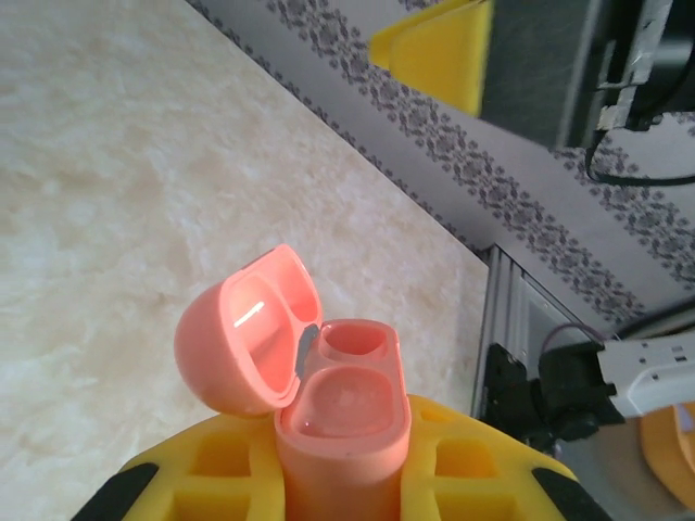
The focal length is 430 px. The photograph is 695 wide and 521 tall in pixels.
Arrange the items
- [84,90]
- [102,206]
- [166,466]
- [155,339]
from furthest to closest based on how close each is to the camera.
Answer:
[84,90] → [102,206] → [155,339] → [166,466]

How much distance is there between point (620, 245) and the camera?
0.671 metres

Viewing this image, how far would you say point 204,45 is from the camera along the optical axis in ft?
1.832

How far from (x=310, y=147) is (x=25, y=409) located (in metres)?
0.431

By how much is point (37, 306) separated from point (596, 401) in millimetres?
495

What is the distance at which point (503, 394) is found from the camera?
1.708ft

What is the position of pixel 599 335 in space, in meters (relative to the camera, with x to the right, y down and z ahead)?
(0.482, 0.133, 0.785)

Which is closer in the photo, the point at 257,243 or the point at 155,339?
the point at 155,339

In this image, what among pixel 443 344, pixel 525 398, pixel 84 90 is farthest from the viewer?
pixel 443 344

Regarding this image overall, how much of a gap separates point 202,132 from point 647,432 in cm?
80.7

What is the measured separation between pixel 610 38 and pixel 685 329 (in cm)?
73.9

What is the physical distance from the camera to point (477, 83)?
0.460ft

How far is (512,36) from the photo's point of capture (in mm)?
133

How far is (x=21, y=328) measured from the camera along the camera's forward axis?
0.971 ft

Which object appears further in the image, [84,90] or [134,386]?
[84,90]

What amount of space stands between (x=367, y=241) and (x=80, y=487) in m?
0.390

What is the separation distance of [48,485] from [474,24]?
13.29 inches

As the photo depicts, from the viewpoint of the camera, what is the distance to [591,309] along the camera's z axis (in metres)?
0.771

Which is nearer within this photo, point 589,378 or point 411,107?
point 589,378

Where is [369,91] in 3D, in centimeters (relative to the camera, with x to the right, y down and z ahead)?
(4.5, -26.2, 64.8)

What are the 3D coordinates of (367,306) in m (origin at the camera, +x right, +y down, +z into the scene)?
(0.032, 0.050, 0.499)

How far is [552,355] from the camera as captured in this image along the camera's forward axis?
0.472m

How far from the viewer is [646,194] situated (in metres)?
0.608
